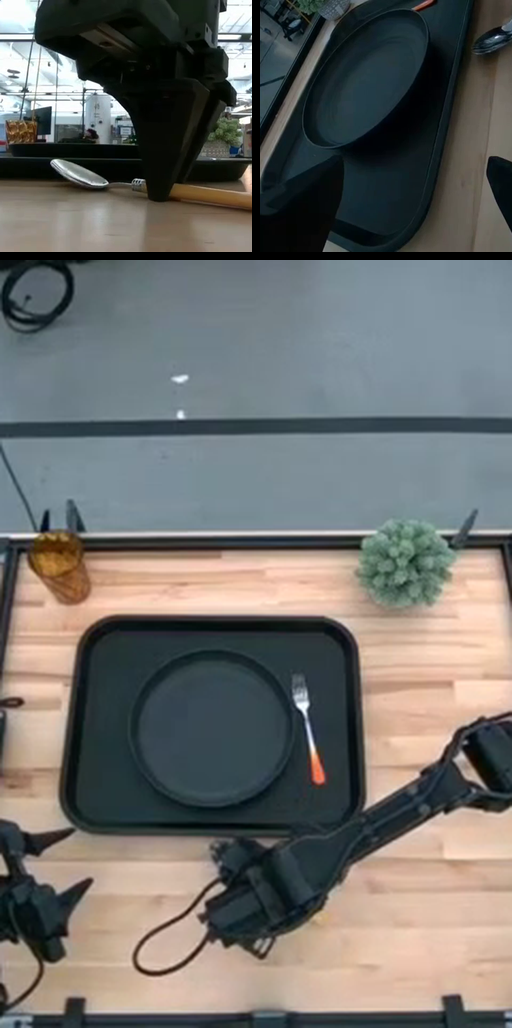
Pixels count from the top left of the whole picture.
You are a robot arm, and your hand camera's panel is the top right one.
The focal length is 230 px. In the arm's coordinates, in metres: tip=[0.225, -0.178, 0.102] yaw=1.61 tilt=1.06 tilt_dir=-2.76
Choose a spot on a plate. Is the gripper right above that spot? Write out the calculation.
Plate: pixel (366, 84)
Going straight down, the gripper lands at: (487, 222)
Error right in the picture ≈ -0.143 m
Error up in the picture ≈ 0.235 m
Picture right, in the arm's axes = (cos(yaw), sin(yaw)) = (cos(1.61), sin(1.61)) = (-0.039, 0.999)
Picture up, in the arm's axes = (-sin(yaw), cos(yaw)) = (-0.999, -0.039)
Move = error right × picture right + error up × picture up = -0.143 × (-0.039, 0.999) + 0.235 × (-0.999, -0.039) = (-0.229, -0.152) m
New position = tip + move = (0.225, -0.178) + (-0.229, -0.152) = (-0.004, -0.330) m
Distance to move = √((-0.229)² + (-0.152)²) = 0.275 m
Lined up (within 0.02 m)? 0.275 ≥ 0.02, so no
